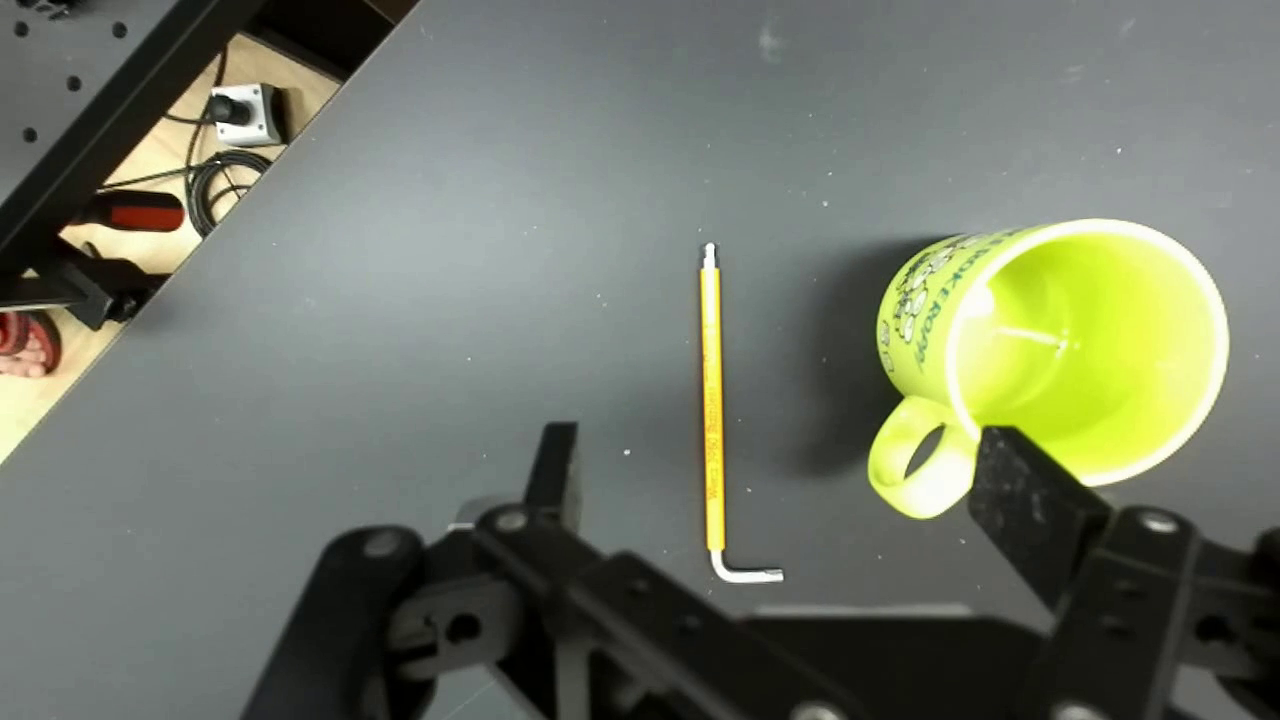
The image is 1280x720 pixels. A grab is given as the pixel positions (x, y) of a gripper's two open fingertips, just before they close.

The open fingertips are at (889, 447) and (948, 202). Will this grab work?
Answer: No

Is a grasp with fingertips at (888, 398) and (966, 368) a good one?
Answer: Yes

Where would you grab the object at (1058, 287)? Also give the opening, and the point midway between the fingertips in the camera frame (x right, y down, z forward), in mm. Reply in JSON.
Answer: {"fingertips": [[1036, 464], [1121, 218]], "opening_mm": 90, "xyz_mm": [153, -7, 259]}

